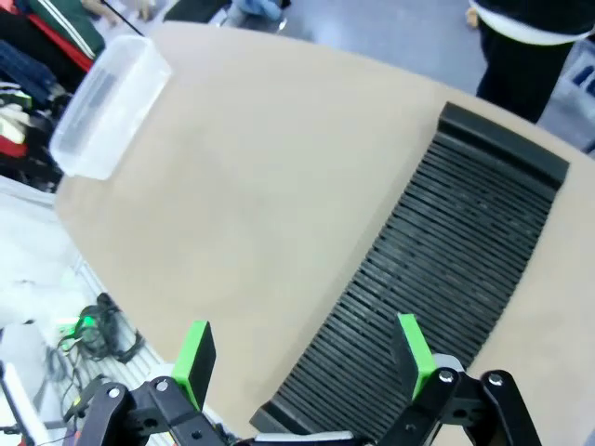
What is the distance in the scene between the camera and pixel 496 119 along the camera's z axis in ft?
1.27

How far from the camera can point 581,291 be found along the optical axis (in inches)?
11.52

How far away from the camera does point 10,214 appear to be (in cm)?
134.5

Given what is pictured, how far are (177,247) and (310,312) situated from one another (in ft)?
0.85

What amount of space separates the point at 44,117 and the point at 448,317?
7.011ft

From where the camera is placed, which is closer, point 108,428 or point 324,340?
point 108,428

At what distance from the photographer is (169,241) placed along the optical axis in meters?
0.55

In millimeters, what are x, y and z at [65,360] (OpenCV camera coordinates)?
(-687, 385, 772)

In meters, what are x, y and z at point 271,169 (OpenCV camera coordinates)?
(-0.041, -0.093, 0.505)

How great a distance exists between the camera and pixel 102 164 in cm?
62.3

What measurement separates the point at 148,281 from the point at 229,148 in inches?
10.79

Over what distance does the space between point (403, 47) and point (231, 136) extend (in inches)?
54.60

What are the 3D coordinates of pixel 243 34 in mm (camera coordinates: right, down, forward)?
(-114, -404, 607)

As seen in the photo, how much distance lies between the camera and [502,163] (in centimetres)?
35.9

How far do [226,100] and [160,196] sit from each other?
0.21 m

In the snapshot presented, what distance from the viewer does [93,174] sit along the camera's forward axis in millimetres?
615

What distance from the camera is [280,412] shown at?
0.39m

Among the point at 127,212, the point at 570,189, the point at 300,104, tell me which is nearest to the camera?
the point at 570,189

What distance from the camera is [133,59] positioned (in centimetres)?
66.4

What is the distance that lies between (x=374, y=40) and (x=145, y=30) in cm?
223.0

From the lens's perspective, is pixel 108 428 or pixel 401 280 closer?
pixel 108 428

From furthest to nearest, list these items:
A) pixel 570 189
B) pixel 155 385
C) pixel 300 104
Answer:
pixel 300 104
pixel 570 189
pixel 155 385
